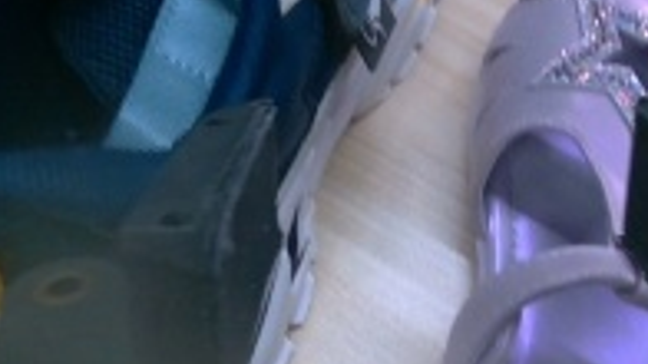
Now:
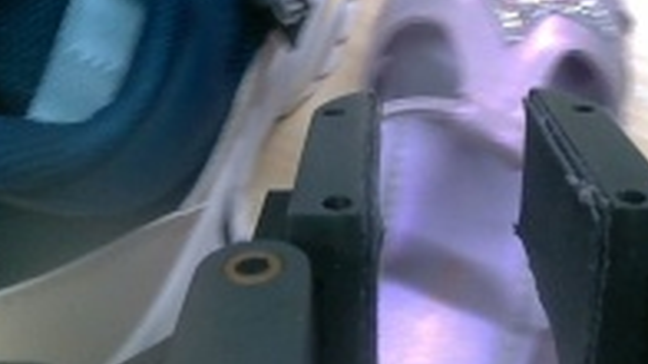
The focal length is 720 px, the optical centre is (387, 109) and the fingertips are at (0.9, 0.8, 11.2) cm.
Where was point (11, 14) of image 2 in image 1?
[108, 13]
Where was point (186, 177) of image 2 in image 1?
[263, 195]
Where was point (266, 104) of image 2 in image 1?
[341, 111]
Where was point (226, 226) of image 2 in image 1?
[295, 231]
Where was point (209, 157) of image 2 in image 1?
[286, 173]
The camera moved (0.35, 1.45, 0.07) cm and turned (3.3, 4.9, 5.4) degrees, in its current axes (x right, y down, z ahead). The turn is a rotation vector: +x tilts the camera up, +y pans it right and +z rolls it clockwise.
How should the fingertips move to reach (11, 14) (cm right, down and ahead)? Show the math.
Match in image 1: (108, 13)
Lens distortion: small
Corrected for the turn = (108, 13) rotated by (-3.3, -4.9, -5.4) degrees = (30, 82)
Shift in y = 82 - 14 = 68 px
Pixels from centre = 82 - 109 = -27 px
Depth = (focal length * move down - pixels from centre * move ahead) / shift = (720 * 1.45 - (-27) * 0.07) / 68 = (1044 - (-1.89)) / 68 = 1045.89 / 68 = 15.4 cm
Right of the camera = (x - centre x) * depth / focal length = (11 - 387) * 15.4 / 720 = -8.0 cm
Down from the camera = (y - centre y) * depth / focal length = (14 - 109) * 15.4 / 720 = -2.0 cm
From the fingertips = (right, down, depth) - fingertips = (-8.0, -2.0, 15.4) - (0.9, 0.8, 11.2) = (-8.9, -2.8, 4.2) cm
Between the fingers? no
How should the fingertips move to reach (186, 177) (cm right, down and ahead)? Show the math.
Match in image 1: (263, 195)
Lens distortion: small
Corrected for the turn = (263, 195) rotated by (-3.3, -4.9, -5.4) degrees = (208, 254)
Shift in y = 254 - 177 = 77 px
Pixels from centre = 254 - 109 = 145 px
Depth = (focal length * move down - pixels from centre * move ahead) / shift = (720 * 1.45 - 145 * 0.07) / 77 = (1044 - 10.15) / 77 = 1033.85 / 77 = 13.4 cm
Right of the camera = (x - centre x) * depth / focal length = (186 - 387) * 13.4 / 720 = -3.7 cm
Down from the camera = (y - centre y) * depth / focal length = (177 - 109) * 13.4 / 720 = 1.3 cm
From the fingertips = (right, down, depth) - fingertips = (-3.7, 1.3, 13.4) - (0.9, 0.8, 11.2) = (-4.6, 0.5, 2.2) cm
Between the fingers? no
